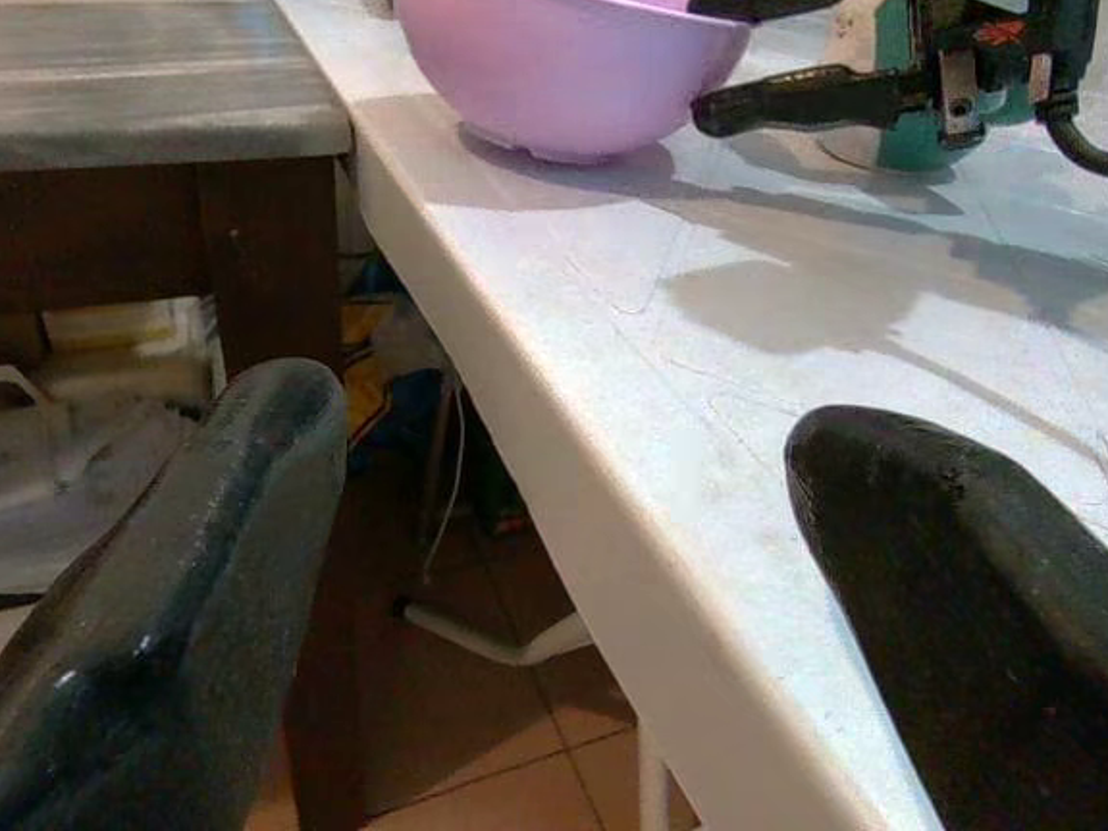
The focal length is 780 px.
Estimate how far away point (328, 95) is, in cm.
36.4
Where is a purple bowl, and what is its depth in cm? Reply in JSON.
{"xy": [575, 58], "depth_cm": 27.0}
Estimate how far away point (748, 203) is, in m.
0.308
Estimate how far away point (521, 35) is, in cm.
26.7
